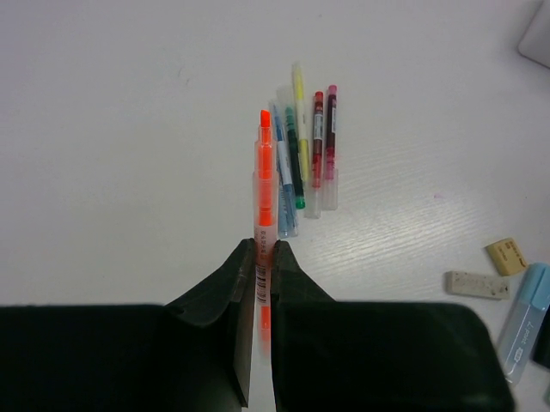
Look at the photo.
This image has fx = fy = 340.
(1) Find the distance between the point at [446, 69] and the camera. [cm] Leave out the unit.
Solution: 37.8
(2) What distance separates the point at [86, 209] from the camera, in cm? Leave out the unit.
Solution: 34.3
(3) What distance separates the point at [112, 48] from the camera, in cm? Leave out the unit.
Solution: 39.1
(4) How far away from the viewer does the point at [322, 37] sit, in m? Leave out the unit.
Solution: 0.391
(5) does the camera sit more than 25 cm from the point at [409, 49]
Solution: yes
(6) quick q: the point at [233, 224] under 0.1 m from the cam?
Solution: no
